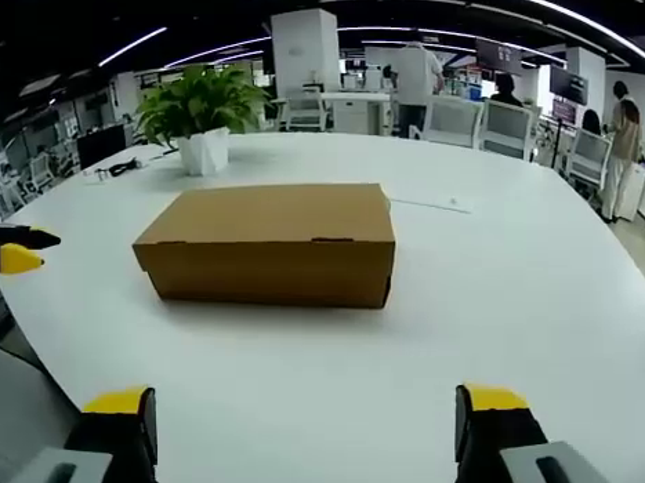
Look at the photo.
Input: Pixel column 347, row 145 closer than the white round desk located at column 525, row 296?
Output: Nope.
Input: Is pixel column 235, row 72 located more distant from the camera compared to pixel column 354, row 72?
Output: Nope.
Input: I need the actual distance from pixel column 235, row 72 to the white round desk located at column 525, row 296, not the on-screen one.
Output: They're about 85.1 cm apart.
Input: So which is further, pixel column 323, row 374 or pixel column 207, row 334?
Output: The farther one is pixel column 207, row 334.
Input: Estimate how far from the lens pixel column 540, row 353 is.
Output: It's about 24.2 cm away.
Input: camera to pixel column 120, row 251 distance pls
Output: I'd say 45.4 cm.
